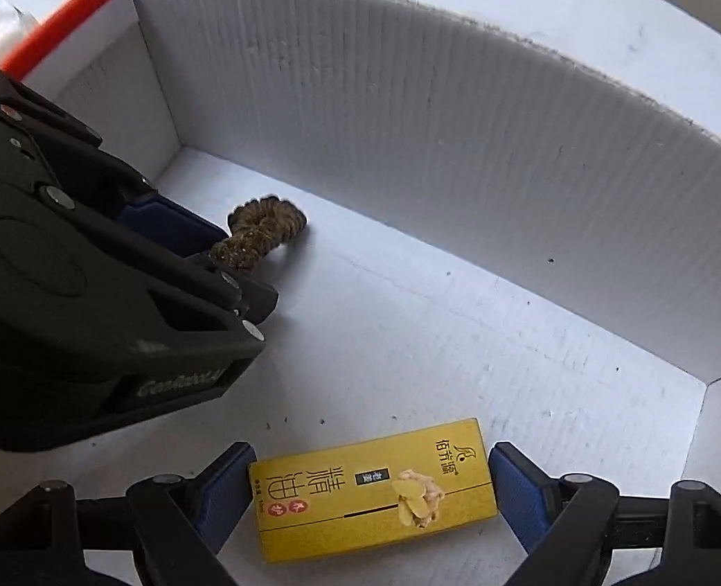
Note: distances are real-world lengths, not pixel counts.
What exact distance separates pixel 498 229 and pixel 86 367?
156 millimetres

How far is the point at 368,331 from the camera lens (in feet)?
0.655

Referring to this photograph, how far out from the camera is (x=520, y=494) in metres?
0.108

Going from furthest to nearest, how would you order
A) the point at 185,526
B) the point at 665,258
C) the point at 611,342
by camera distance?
the point at 611,342, the point at 665,258, the point at 185,526

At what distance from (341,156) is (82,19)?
0.367ft

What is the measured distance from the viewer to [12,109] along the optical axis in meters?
0.113

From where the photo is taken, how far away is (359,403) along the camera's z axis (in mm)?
188

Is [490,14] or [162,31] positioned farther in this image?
[490,14]

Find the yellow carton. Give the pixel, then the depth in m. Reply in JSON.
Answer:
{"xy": [375, 487], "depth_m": 0.126}

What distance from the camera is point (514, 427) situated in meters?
0.184

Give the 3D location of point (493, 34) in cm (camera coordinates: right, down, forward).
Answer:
(3.5, -6.9, 12.2)

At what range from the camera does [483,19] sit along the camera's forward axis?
28.8 cm

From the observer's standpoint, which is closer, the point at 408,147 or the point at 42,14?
the point at 408,147

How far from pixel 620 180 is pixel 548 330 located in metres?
0.079

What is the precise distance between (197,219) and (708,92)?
32.6 centimetres

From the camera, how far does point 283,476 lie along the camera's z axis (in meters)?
0.127

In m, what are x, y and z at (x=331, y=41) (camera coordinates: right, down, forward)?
(-0.009, -0.079, 0.149)

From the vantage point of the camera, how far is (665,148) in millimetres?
120
